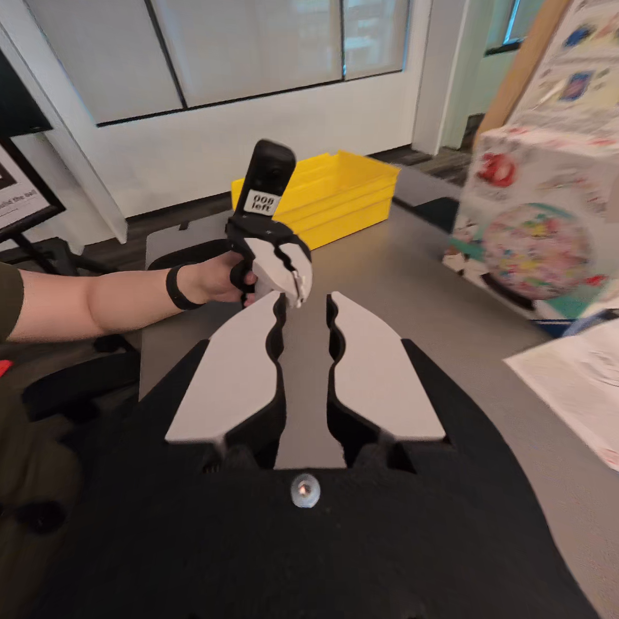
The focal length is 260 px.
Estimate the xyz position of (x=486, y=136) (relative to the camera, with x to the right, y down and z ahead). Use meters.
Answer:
(0.210, -0.206, 0.309)

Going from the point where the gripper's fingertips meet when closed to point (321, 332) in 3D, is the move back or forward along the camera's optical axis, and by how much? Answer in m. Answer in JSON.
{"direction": "forward", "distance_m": 0.226}

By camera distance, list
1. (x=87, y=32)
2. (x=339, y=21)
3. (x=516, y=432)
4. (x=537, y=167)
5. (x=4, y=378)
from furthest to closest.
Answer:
(x=339, y=21)
(x=87, y=32)
(x=4, y=378)
(x=537, y=167)
(x=516, y=432)

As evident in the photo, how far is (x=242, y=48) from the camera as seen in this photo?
2166 millimetres

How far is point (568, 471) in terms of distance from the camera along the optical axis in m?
0.23

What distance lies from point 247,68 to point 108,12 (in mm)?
971

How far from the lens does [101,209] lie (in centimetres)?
211.4

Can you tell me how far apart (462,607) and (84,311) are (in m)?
0.50

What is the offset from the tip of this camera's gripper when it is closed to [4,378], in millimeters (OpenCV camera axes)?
(-1574, 366, 1195)

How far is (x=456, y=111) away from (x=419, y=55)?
0.68 metres

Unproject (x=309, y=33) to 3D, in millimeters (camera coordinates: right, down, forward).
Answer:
(-4, -2425, 2281)

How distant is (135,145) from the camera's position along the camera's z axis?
2.21 meters

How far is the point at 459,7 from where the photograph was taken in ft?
7.40

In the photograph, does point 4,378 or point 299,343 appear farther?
point 4,378

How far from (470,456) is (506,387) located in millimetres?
294

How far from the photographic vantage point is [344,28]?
7.723 feet

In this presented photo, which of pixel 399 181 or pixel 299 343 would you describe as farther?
pixel 399 181

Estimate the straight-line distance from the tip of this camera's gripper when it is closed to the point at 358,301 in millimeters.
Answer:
273

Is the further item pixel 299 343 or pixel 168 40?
pixel 168 40

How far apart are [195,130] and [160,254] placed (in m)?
2.37

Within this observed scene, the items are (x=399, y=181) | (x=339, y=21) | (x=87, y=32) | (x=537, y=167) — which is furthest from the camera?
(x=339, y=21)

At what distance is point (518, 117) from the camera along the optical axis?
0.36m

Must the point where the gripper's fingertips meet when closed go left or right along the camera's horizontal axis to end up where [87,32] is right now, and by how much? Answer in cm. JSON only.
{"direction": "left", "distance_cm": 153.4}

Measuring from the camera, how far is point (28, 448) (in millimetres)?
314

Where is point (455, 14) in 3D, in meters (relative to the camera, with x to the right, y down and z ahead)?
(1.290, -2.610, 2.301)

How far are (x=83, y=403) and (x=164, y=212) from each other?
8.481 feet

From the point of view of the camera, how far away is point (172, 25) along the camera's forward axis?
6.363 feet
